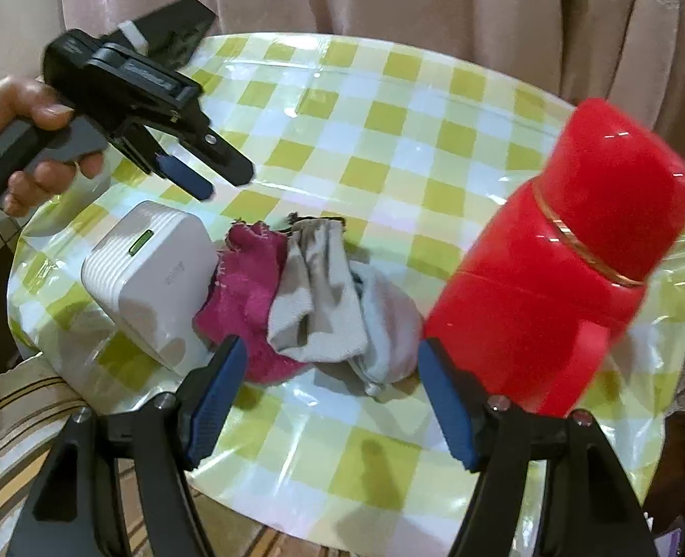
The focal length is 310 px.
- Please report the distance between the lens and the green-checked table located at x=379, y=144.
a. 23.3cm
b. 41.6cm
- b. 41.6cm
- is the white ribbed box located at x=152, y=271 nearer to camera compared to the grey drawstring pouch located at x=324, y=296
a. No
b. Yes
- b. Yes
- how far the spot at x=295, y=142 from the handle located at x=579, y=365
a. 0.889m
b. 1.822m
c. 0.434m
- c. 0.434m
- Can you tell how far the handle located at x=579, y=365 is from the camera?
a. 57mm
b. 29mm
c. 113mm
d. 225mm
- c. 113mm
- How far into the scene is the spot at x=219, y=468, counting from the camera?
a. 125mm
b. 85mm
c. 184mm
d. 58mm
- c. 184mm
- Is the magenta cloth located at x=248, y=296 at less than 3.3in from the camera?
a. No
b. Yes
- a. No
